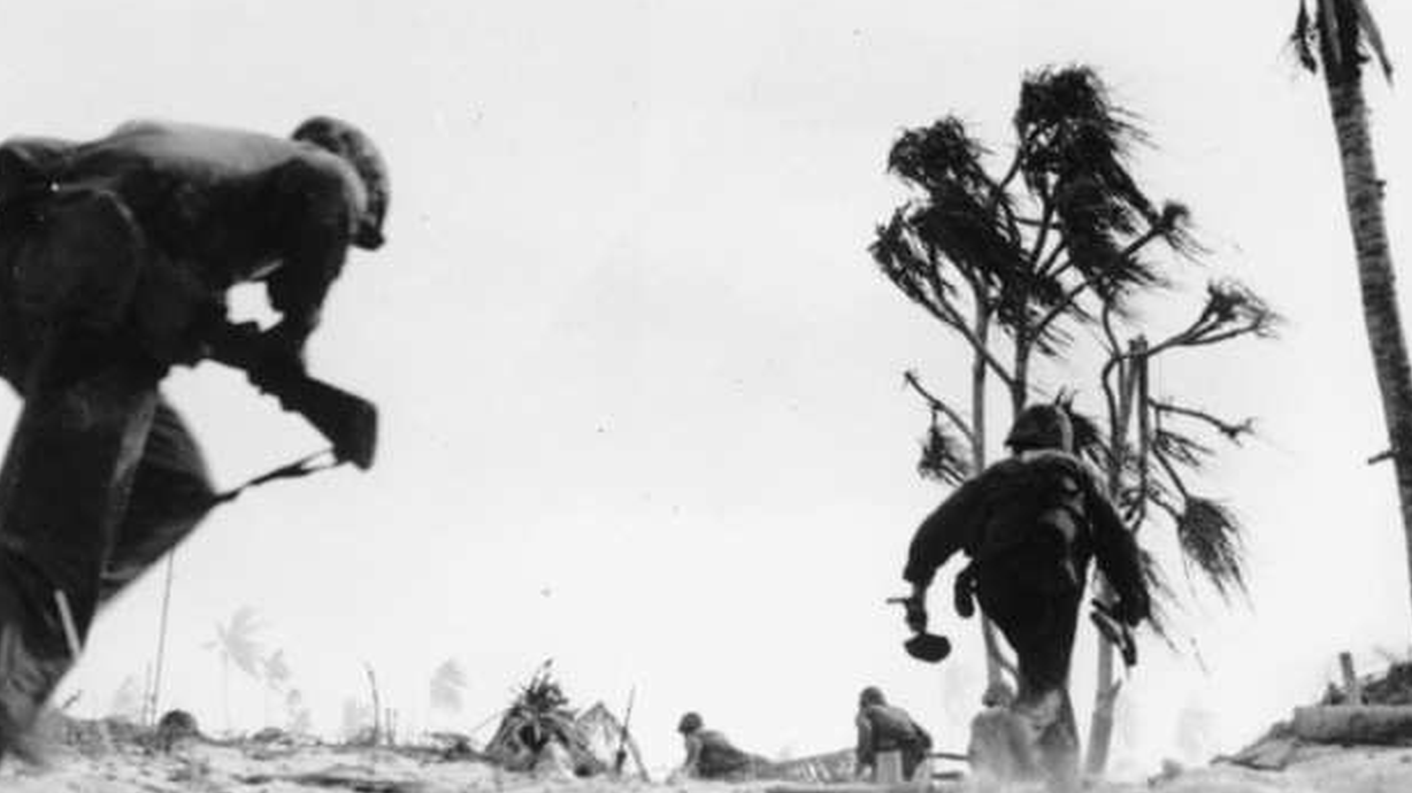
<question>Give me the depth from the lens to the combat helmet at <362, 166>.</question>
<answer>447.1 cm</answer>
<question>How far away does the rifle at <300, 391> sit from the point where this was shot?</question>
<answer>444.6 cm</answer>
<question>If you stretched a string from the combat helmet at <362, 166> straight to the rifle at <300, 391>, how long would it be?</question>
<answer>46.8 cm</answer>
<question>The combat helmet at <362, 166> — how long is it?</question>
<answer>27.9 cm</answer>
